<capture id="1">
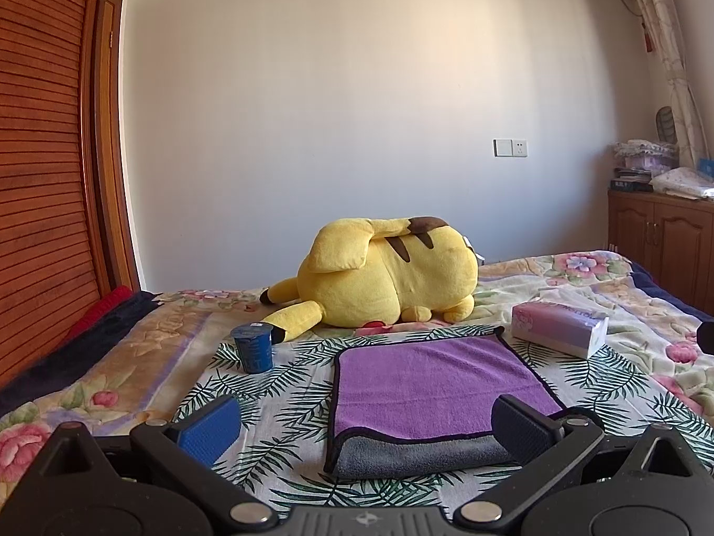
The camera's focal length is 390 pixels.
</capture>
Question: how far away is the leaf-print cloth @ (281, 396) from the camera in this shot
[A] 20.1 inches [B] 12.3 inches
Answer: A

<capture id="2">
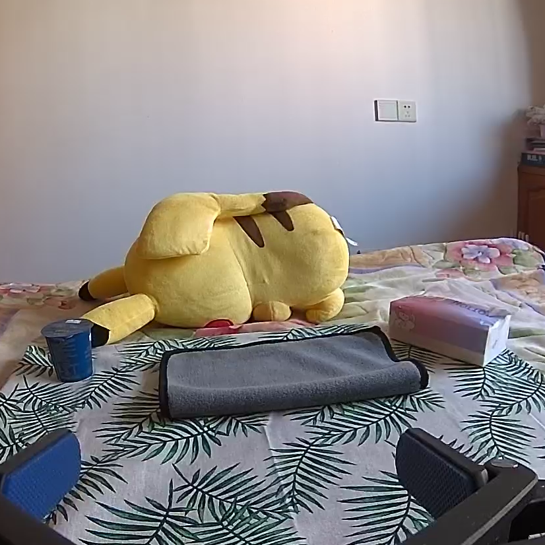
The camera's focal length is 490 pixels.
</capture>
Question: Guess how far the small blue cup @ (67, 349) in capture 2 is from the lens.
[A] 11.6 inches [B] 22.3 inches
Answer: B

